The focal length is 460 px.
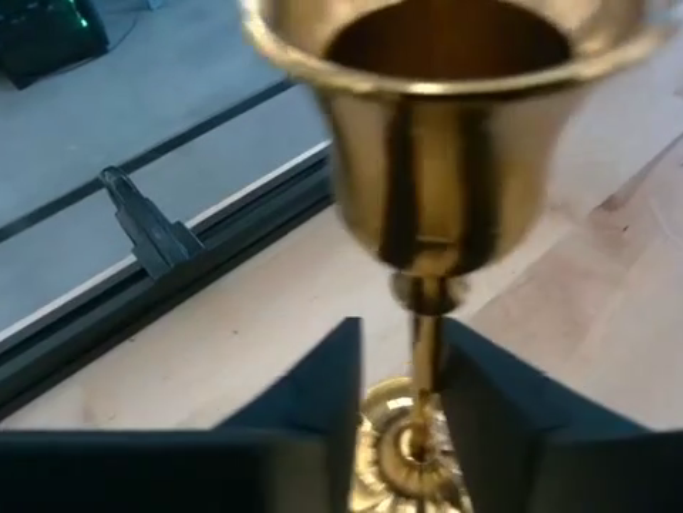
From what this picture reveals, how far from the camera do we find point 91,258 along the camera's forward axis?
1405 millimetres

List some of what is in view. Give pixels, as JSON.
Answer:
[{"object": "gold candle stick holder", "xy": [448, 128]}]

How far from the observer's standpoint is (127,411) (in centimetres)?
19.3

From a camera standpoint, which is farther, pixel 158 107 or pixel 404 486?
pixel 158 107

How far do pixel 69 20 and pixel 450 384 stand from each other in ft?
9.132

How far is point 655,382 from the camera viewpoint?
0.172 metres

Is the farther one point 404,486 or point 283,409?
point 404,486

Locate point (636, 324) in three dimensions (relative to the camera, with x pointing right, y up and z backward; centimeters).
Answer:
(12.5, -2.8, -18.8)

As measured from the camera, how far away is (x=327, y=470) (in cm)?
6.0

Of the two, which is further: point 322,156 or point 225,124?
point 225,124

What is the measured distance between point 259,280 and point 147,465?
19.4 centimetres

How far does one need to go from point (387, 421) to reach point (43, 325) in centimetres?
16.1

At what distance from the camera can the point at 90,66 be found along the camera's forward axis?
219.9cm

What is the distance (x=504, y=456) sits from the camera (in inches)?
2.62

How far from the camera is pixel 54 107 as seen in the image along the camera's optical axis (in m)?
1.993

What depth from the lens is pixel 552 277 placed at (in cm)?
20.8

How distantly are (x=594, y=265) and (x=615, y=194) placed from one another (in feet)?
0.168

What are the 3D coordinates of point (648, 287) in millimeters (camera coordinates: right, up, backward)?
(137, -14, -198)
